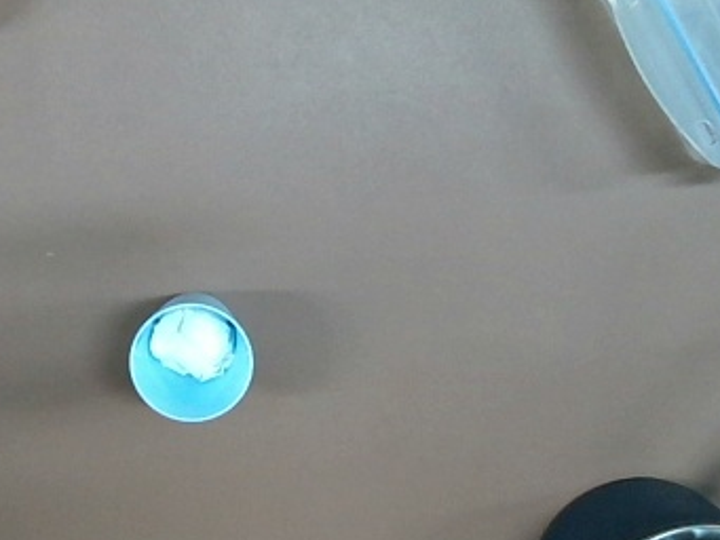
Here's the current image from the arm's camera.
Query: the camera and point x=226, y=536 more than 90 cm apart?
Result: No
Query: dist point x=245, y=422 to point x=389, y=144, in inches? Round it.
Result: 9 in or so.
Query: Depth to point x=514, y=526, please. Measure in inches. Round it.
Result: I'd estimate 25 in.
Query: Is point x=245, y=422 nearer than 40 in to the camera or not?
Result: Yes
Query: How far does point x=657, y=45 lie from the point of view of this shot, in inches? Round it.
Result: 21 in, roughly.
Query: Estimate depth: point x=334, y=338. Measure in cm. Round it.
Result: It's roughly 59 cm from the lens.
